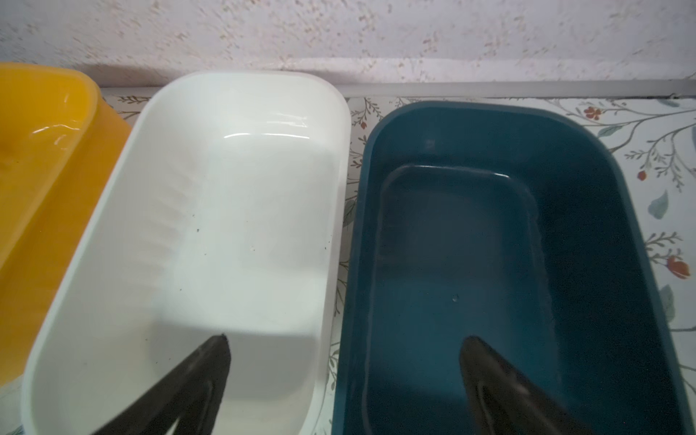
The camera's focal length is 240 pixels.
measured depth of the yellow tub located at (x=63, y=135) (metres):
0.267
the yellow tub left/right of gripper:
left
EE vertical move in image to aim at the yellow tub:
up
